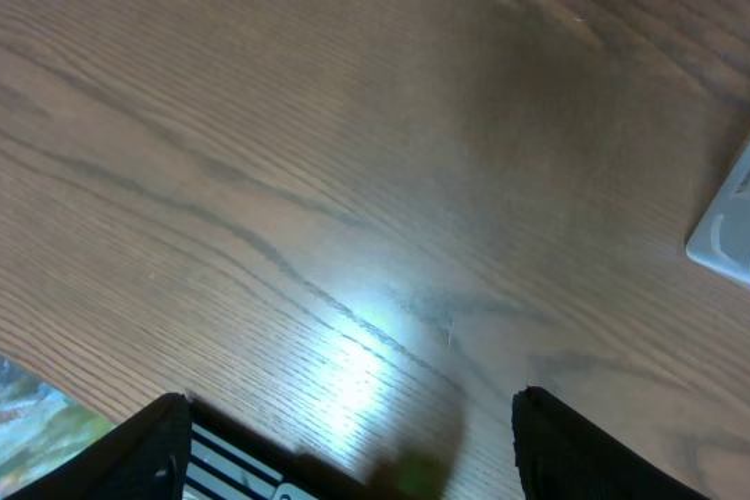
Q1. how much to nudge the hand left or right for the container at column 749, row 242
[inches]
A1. 7.8 to the right

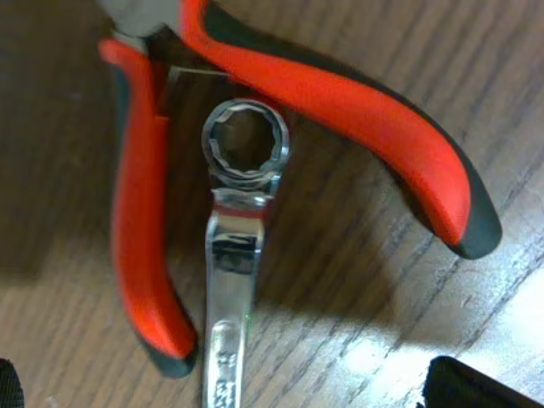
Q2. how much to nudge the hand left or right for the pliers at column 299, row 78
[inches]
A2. 0.7 to the right

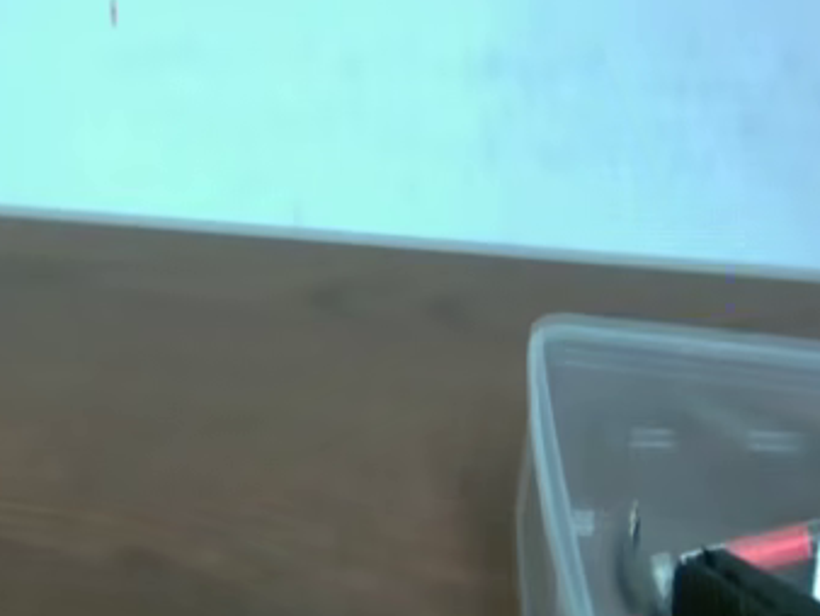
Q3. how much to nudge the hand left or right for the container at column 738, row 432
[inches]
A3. 8.0 to the right

